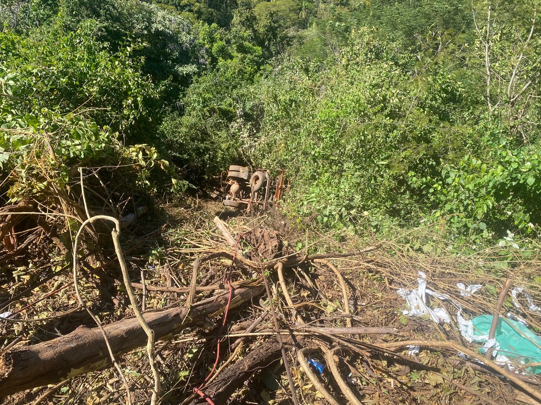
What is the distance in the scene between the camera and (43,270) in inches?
130

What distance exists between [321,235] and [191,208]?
7.00ft

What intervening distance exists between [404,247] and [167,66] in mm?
10260

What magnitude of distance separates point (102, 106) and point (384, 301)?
4584 mm

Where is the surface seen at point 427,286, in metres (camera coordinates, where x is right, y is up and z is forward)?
(1.50, -0.81, 3.29)

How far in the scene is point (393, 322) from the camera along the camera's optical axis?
10.3ft

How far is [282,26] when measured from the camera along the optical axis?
2038cm

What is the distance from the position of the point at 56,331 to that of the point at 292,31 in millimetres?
20363

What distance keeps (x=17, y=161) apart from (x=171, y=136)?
4136 millimetres

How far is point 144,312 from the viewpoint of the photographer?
8.75 ft

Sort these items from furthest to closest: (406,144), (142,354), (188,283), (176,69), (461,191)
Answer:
(176,69), (406,144), (461,191), (188,283), (142,354)

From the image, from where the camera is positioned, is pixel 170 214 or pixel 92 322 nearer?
pixel 92 322

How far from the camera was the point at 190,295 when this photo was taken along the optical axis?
279 centimetres

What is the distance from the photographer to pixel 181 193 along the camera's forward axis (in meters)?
5.49

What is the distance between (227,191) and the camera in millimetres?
7207

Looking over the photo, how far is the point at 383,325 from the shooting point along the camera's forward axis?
10.2 ft

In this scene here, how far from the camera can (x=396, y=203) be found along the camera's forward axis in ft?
15.5

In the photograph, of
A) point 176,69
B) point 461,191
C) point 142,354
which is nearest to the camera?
point 142,354

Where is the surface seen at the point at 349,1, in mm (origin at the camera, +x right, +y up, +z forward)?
(4064, 10379, 17781)

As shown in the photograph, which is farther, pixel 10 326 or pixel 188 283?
pixel 188 283

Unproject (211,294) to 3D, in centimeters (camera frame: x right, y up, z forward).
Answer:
(-53, -83, 310)

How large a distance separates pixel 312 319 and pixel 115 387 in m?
1.70

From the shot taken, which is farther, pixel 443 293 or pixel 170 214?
pixel 170 214
